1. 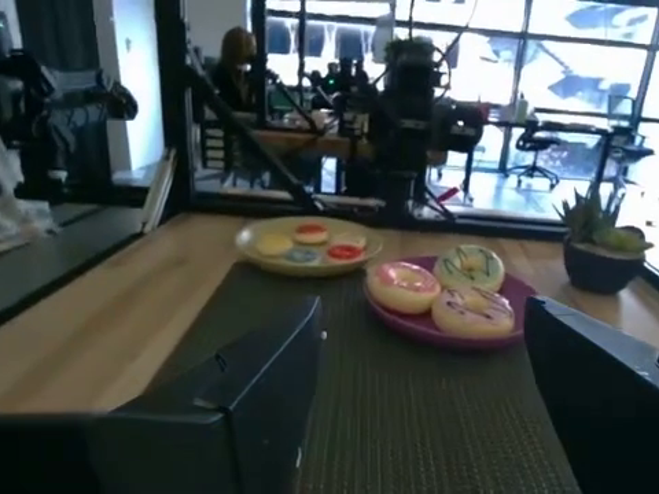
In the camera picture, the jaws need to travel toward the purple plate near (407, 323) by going down.
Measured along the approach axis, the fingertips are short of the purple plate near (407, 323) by 29.2 centimeters.
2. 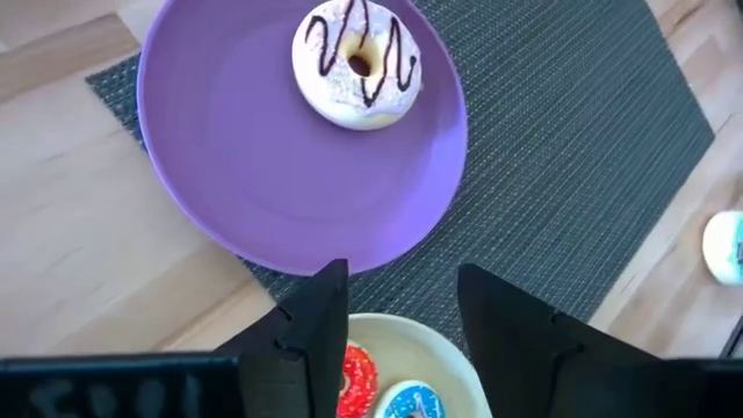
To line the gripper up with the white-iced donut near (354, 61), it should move 2.3 centimeters to the left and 6.5 centimeters up.
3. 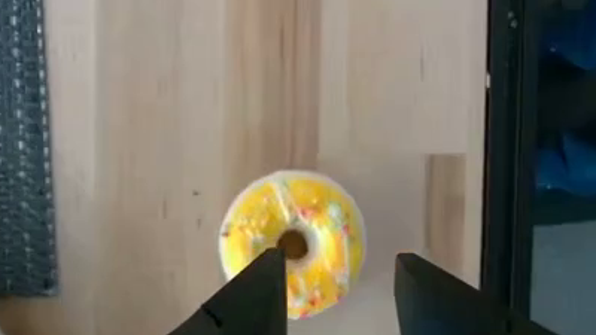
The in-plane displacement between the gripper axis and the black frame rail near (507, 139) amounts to 6.8 centimeters to the right and 1.0 centimeters up.
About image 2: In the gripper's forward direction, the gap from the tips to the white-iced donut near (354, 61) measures 15.6 centimeters.
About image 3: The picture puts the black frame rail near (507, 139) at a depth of 18.6 centimeters.
